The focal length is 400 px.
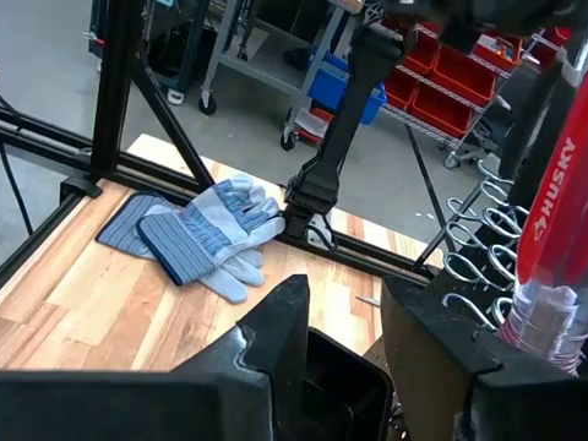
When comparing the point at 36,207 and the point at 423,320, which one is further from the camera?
the point at 36,207

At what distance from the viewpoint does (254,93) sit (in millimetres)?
3108

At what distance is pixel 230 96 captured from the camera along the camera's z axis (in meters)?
2.929

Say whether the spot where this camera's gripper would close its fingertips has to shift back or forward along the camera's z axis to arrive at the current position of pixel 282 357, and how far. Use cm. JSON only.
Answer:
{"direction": "back", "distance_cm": 4.5}

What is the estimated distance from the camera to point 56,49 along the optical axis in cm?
249.5

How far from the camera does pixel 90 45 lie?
2454mm

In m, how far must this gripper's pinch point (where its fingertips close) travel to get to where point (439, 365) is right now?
0.043

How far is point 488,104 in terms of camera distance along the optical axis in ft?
10.412

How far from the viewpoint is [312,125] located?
9.336ft

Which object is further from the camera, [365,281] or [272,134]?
[272,134]

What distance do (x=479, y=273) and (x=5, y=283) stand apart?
0.557 m

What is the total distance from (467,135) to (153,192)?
10.476 ft

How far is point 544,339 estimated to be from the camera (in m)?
0.113

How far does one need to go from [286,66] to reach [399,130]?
1480 millimetres

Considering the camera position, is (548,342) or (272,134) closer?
(548,342)

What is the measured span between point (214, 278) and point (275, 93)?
2.864 metres

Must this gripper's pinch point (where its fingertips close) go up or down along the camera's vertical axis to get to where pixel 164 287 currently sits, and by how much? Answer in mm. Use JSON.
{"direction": "down", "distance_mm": 81}

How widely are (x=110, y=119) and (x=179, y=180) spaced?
0.533ft

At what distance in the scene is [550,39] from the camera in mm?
3310

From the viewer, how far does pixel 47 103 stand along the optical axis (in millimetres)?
2065

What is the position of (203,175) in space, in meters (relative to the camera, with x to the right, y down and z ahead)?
(-0.160, -0.080, 0.712)

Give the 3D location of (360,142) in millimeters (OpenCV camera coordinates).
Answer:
(548, -636, 3220)

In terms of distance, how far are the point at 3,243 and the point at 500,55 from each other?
3410mm

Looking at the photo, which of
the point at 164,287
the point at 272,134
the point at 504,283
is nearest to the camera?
the point at 504,283

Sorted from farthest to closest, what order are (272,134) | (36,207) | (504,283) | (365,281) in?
(272,134)
(36,207)
(365,281)
(504,283)

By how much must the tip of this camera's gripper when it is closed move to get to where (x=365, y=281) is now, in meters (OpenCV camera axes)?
(0.130, 0.103, 0.680)

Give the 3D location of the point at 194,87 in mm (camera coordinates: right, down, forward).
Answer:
(-695, -928, 2780)
